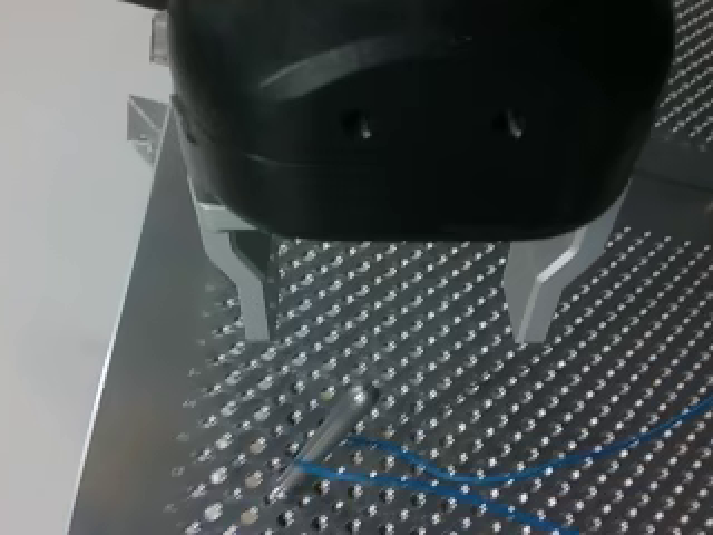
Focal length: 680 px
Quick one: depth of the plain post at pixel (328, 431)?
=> 0.29 m
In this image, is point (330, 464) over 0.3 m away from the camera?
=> yes
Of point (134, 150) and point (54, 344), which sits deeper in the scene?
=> point (134, 150)
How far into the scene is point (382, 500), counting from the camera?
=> 0.41 m
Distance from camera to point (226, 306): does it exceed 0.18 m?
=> yes
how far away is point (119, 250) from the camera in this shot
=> 0.44 m
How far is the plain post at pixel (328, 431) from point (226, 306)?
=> 0.17 m
